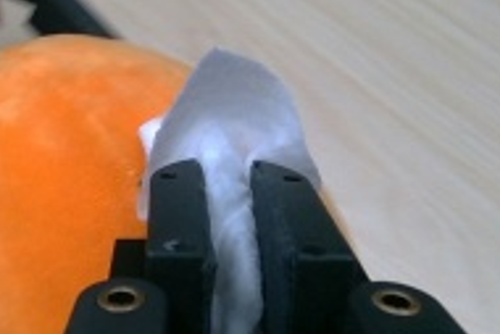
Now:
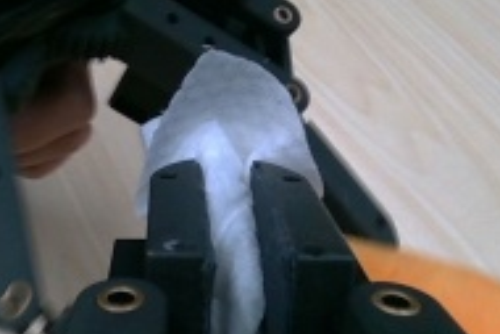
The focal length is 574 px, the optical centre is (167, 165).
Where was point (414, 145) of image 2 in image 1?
hidden
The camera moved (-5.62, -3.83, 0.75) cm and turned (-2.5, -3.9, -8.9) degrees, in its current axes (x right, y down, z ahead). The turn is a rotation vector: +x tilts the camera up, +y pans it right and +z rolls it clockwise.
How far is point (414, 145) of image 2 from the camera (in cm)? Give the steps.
Match in image 1: hidden, so can't triangulate
Estimated depth ~ 27.7 cm
